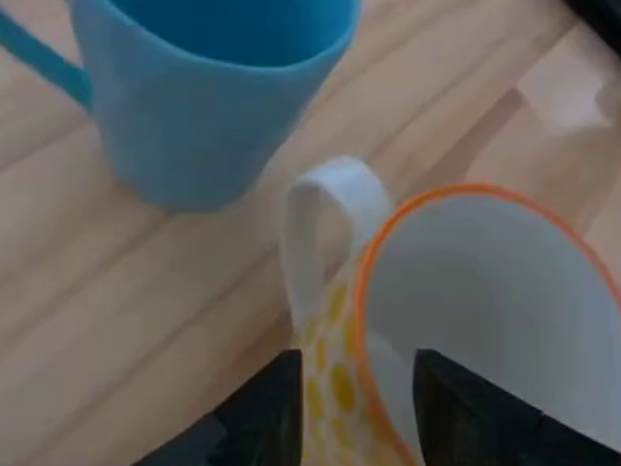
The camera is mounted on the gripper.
[request] Measured from the gripper's fingertips, which is farther: the yellow-dotted mug near x=471, y=278 or the blue mug near x=195, y=86?
A: the yellow-dotted mug
B: the blue mug
[reply] B
[request] To get to the white handle near x=342, y=179, must the blue mug near x=195, y=86 move right or left in the picture?
A: right
B: left
[reply] A
[request] If the robot picked up the white handle near x=342, y=179, which way would it have to carry it in the image to reach the blue mug near x=195, y=86, down or up?
A: up
B: down
[reply] A
